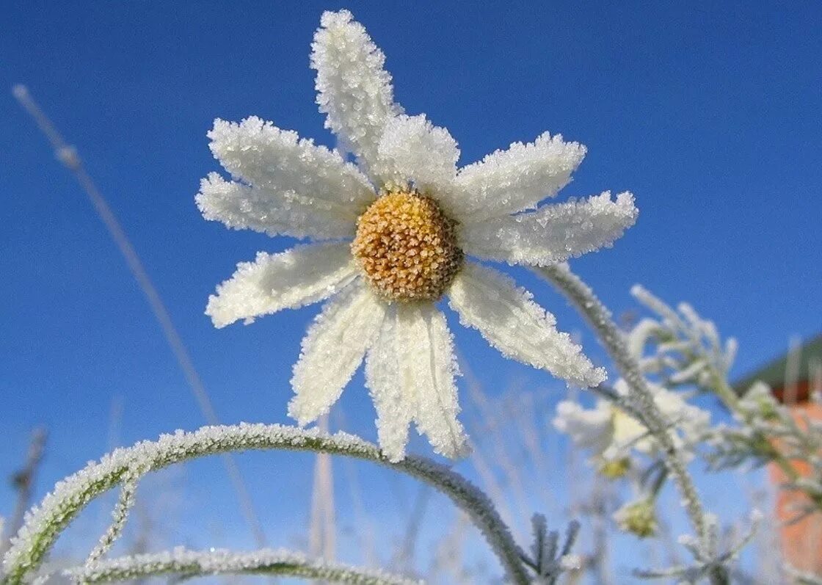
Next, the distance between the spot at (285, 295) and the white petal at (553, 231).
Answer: Approximately 2.3 cm.
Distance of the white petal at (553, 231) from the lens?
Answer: Close to 10.5 cm.
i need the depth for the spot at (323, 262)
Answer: It's about 11.5 cm away.
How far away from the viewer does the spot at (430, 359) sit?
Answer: I'd say 10.8 cm.
